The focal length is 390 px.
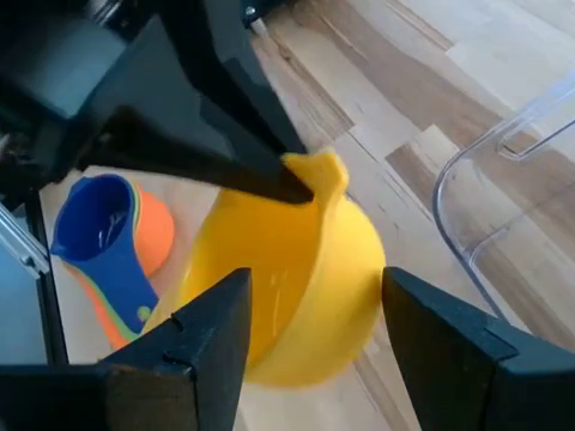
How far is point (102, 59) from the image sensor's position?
0.08 meters

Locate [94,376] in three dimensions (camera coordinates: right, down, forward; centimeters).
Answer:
(-1.7, 1.4, 3.4)

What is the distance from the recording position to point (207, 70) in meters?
0.11

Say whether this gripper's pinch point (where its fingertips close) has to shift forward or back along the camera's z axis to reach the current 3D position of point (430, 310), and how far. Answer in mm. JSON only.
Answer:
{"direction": "back", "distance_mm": 31}

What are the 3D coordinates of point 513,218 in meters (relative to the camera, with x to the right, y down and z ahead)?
(0.142, 0.002, 0.244)

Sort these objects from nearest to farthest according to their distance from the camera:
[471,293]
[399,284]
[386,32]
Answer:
[399,284] → [471,293] → [386,32]

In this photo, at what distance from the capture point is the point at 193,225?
13.25 inches

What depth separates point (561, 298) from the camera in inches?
8.63

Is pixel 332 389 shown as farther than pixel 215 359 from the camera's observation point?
Yes

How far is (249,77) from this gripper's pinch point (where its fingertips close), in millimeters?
63

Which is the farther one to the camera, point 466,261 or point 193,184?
point 193,184

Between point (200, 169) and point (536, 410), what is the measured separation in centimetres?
9.3

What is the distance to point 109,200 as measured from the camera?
0.33 m

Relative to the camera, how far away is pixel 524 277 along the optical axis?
230 millimetres

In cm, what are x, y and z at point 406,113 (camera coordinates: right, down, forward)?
(9.2, -7.9, 30.0)

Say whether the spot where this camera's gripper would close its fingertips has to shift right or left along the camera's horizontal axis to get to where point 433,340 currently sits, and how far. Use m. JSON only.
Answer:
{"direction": "right", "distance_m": 0.019}

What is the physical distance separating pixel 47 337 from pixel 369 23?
40.9cm

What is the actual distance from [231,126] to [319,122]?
0.748ft

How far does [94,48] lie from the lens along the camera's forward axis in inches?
3.15

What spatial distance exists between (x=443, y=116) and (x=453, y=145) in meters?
0.03

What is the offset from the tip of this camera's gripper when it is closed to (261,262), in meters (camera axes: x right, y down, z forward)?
(-0.019, -0.002, 0.031)

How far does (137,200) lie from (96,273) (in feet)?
0.20

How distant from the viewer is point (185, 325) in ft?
0.23

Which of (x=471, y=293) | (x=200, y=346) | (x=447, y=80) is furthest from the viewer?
(x=447, y=80)

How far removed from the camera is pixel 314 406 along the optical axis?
0.25 m

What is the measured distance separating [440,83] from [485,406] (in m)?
0.28
